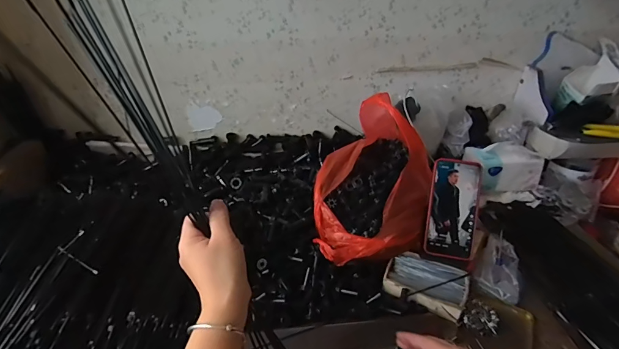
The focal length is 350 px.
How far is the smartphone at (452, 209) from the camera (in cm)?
60.2
